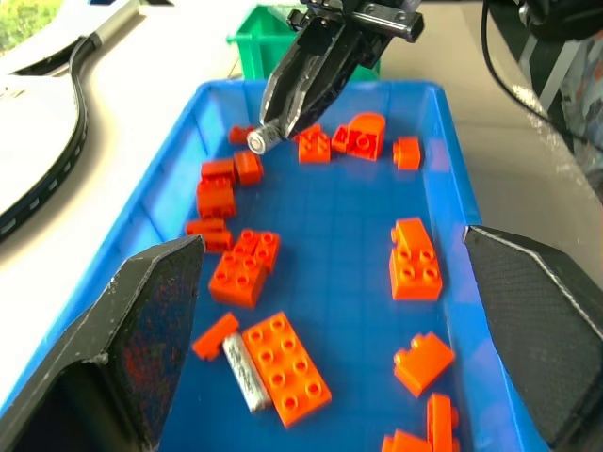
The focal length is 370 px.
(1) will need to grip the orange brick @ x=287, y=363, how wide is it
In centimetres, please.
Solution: ~3.0 centimetres
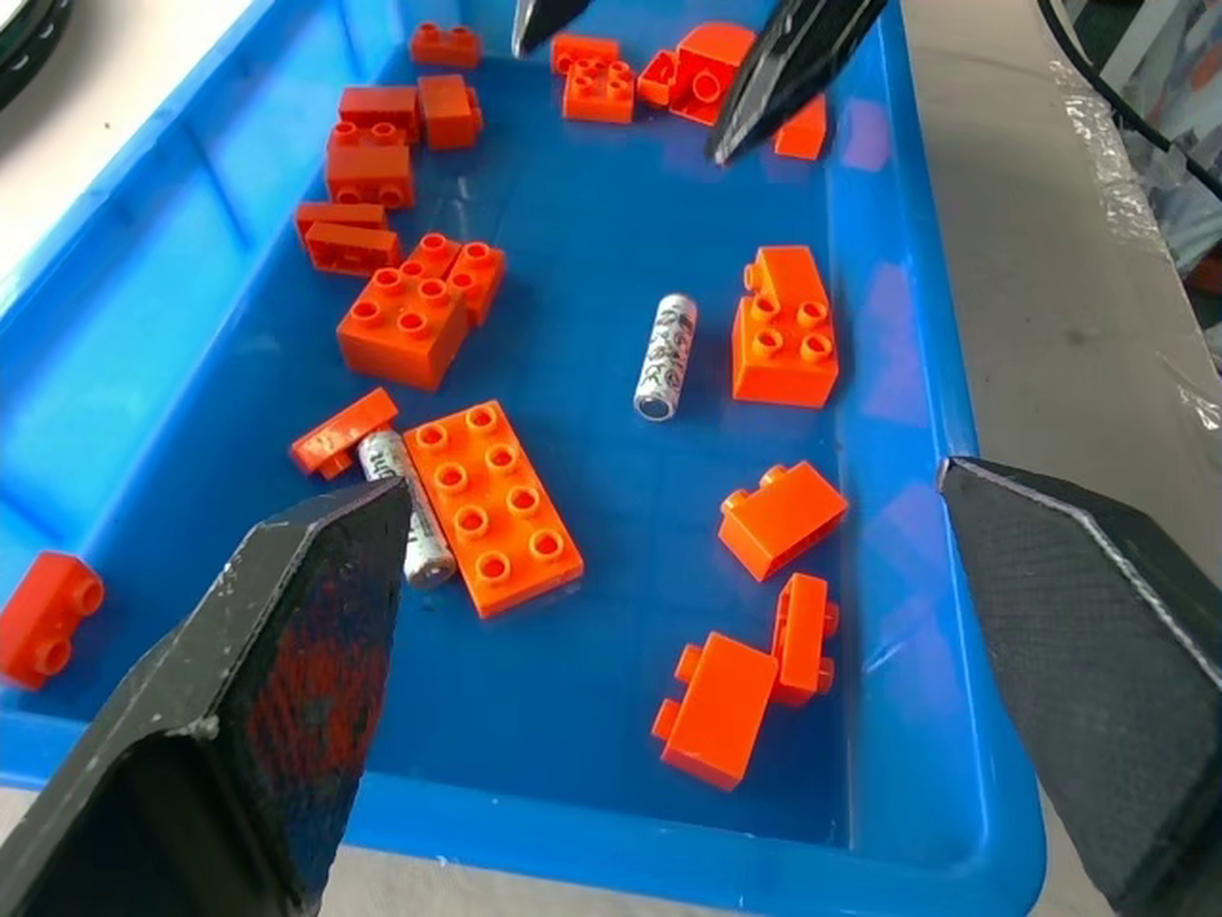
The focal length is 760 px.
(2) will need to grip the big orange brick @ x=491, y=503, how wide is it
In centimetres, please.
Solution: ~2.9 centimetres
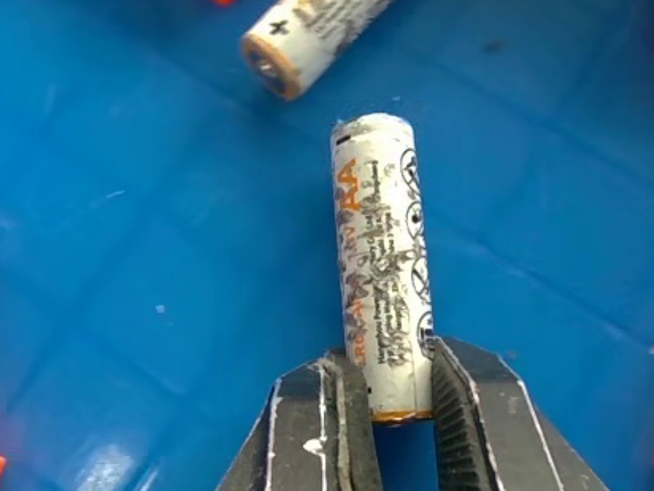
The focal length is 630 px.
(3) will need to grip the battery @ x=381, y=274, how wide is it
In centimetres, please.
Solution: ~1.4 centimetres
